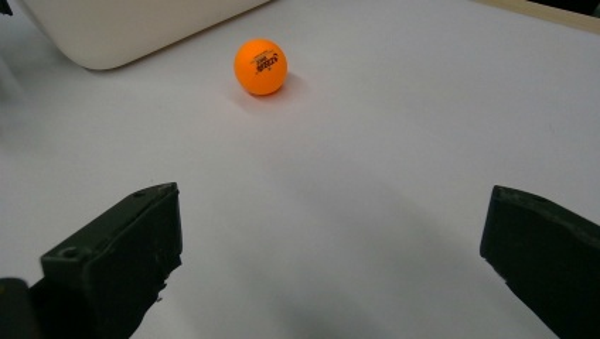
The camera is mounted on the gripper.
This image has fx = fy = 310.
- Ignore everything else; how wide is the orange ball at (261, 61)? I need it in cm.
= 3.8
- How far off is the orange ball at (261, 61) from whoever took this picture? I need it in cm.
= 21.3
